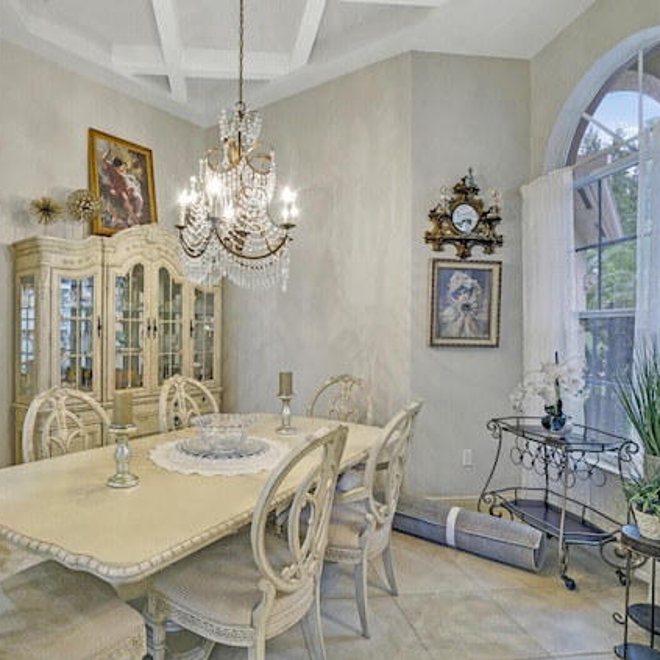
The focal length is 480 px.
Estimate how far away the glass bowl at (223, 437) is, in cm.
220.5
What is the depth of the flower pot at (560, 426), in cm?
273.4
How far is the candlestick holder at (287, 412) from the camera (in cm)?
272.3
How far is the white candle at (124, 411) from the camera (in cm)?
169.0
